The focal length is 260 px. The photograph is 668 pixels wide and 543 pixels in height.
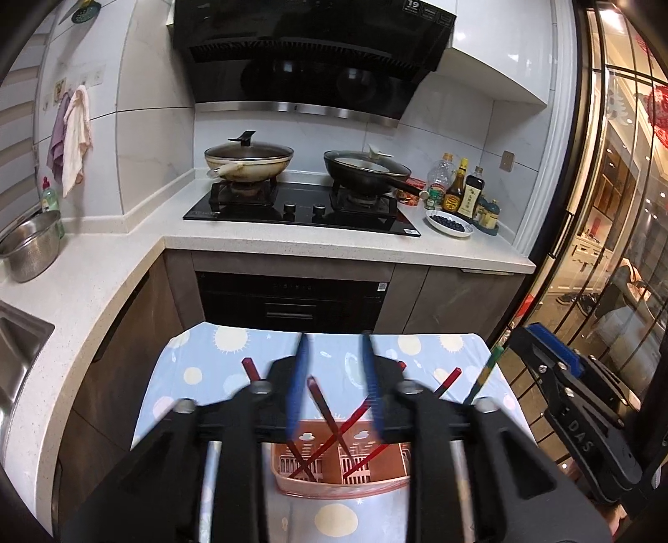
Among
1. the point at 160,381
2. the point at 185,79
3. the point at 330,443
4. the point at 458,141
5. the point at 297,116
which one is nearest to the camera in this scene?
the point at 330,443

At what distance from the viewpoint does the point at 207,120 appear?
0.910 m

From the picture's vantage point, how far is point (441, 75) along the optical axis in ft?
2.879

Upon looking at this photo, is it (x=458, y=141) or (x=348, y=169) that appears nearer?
(x=348, y=169)

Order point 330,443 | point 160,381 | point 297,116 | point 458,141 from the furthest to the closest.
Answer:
point 458,141 → point 297,116 → point 160,381 → point 330,443

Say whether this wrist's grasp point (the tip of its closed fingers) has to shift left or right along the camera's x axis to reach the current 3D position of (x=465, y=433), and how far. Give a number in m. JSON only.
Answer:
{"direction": "right", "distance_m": 0.043}

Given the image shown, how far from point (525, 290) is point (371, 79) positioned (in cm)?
109.5

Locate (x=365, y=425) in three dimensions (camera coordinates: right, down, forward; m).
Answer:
(0.031, 0.154, 0.221)

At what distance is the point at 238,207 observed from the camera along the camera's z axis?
78.3cm

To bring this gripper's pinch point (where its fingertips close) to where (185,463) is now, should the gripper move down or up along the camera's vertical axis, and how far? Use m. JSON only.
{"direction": "down", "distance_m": 0.017}

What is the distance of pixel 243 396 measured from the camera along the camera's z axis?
2.94 inches

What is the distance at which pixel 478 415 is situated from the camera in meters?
0.063

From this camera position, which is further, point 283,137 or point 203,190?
point 283,137

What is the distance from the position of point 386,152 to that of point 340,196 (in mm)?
414

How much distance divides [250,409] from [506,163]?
1.350 meters

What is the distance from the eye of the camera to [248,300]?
30.17 inches

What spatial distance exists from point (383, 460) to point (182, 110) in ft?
3.994

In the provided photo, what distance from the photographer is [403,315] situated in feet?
2.901

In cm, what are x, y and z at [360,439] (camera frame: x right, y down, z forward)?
(2.9, 19.0, 24.5)

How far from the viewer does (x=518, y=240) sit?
900 millimetres

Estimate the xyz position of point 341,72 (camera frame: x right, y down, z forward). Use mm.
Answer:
(25, -748, 754)

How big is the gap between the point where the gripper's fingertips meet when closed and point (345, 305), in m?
0.697

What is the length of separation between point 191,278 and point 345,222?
1.666 feet

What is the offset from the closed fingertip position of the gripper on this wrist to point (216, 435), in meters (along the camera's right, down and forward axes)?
(-0.038, 0.018, -0.067)

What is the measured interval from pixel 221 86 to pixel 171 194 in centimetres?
48.1

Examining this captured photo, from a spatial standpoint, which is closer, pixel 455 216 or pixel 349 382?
pixel 349 382

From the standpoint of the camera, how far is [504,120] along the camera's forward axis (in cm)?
90.6
